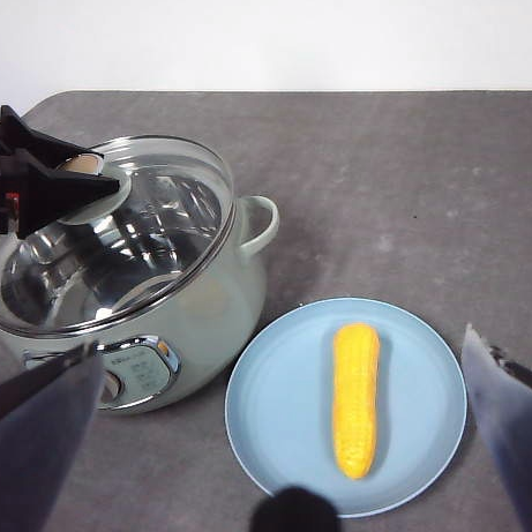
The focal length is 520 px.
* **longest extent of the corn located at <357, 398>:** 130 millimeters
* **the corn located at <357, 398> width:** 35 millimeters
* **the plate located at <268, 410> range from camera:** 454 millimeters
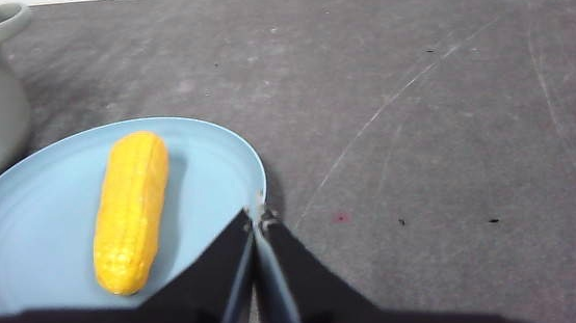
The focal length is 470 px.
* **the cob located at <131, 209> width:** 36 millimeters
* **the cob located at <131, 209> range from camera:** 272 millimeters
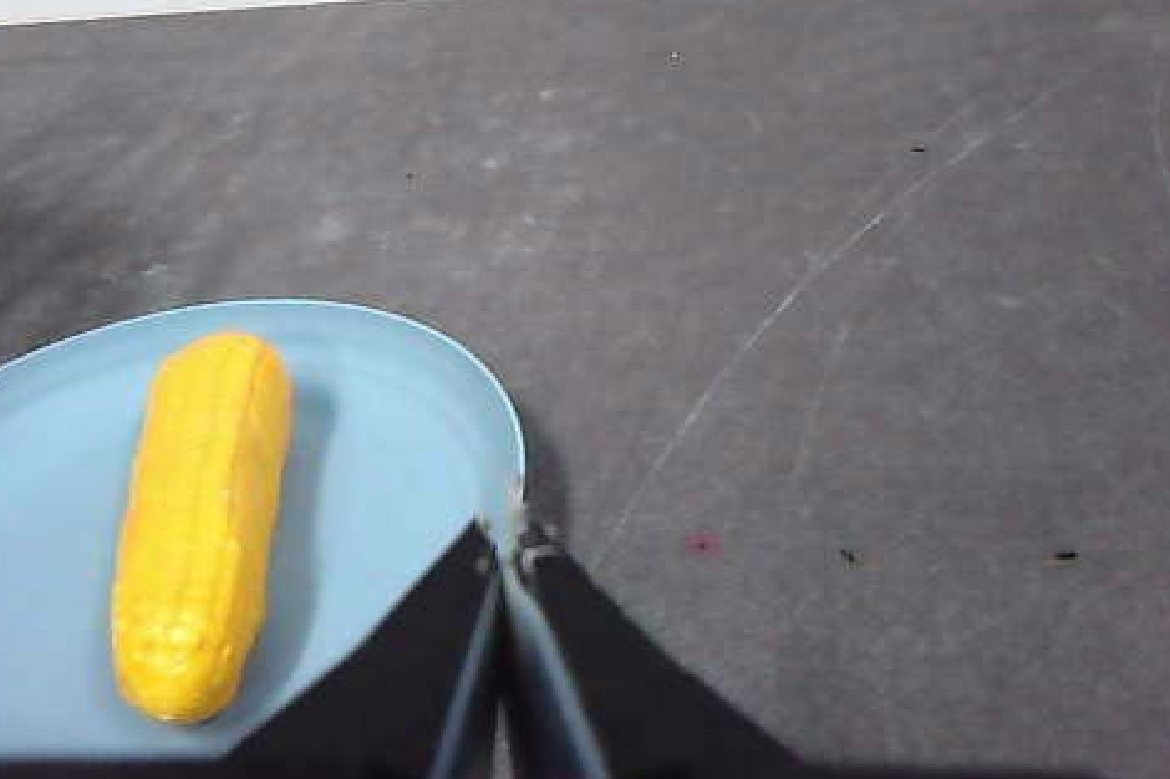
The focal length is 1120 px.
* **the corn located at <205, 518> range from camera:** 272 millimeters
